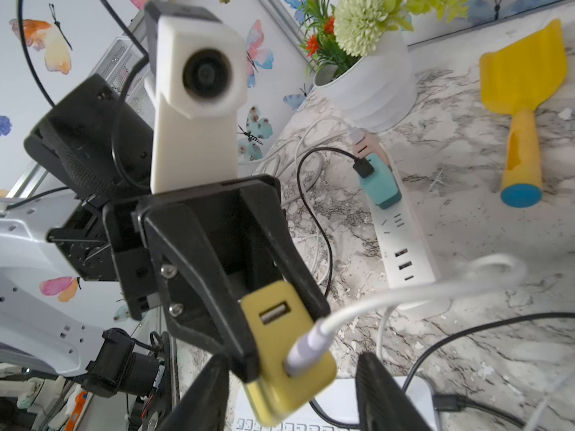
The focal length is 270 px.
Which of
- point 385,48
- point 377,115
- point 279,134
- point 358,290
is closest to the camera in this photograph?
point 358,290

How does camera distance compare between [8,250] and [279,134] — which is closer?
[8,250]

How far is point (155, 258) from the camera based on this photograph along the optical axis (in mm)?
106

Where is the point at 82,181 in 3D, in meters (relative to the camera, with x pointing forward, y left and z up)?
(0.177, 0.136, 0.021)

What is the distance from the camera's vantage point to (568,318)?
17.8cm

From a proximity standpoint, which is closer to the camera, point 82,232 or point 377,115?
point 82,232

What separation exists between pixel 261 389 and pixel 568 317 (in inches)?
8.53

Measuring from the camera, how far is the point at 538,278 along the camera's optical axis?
0.655ft

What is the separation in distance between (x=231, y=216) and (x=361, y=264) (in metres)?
0.228

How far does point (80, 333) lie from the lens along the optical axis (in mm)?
411

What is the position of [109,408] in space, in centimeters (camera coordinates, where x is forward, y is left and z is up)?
(62.3, 41.9, -42.5)

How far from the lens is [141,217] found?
0.351 feet

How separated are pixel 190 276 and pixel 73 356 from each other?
0.447 m

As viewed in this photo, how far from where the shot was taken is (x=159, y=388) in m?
0.491

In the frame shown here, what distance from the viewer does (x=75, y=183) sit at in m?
0.180

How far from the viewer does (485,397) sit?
187 millimetres

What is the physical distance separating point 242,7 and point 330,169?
50.4cm

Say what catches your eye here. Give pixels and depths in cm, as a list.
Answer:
- teal adapter (380, 183): 28.1 cm
